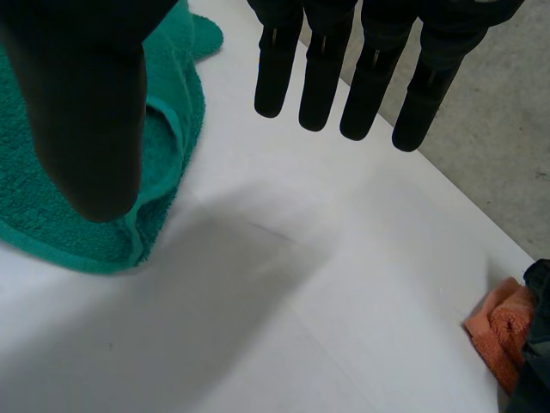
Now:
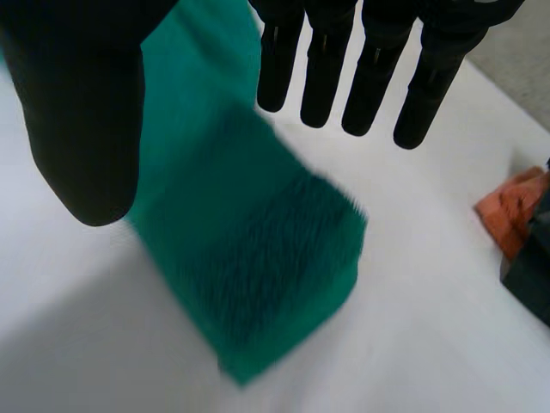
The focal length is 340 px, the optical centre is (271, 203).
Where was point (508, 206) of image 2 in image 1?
[497, 328]
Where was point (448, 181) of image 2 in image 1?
[434, 295]
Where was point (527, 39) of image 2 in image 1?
[487, 155]
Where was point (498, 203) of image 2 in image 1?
[486, 323]
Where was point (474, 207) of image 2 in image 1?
[463, 325]
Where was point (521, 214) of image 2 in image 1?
[511, 338]
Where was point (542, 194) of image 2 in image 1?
[531, 319]
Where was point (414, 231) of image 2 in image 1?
[408, 357]
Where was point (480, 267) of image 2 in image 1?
[478, 399]
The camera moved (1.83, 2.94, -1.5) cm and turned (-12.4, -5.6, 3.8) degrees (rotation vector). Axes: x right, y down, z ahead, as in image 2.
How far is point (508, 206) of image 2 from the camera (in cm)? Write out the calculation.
Match in image 1: (497, 328)
Lens distortion: small
Without the rotation = (497, 328) rotated by (12.4, 5.6, -3.8) degrees = (541, 239)
Shift in x = 541 - 508 = 33 px
Pixels from centre = 541 - 271 = 270 px
Depth = (focal length * move right - pixels from centre * move ahead) / shift = (340 * 1.83 - 270 * (-1.5)) / 33 = (622.2 - (-405)) / 33 = 1027.2 / 33 = 31.1 cm
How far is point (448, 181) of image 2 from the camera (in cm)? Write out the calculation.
Match in image 1: (434, 295)
Lens distortion: small
Without the rotation = (434, 295) rotated by (12.4, 5.6, -3.8) degrees = (475, 210)
Shift in y = 210 - 181 = 29 px
Pixels from centre = 210 - 203 = 7 px
Depth = (focal length * move down - pixels from centre * move ahead) / shift = (340 * 2.94 - 7 * (-1.5)) / 29 = (999.6 - (-10.5)) / 29 = 1010.1 / 29 = 34.8 cm
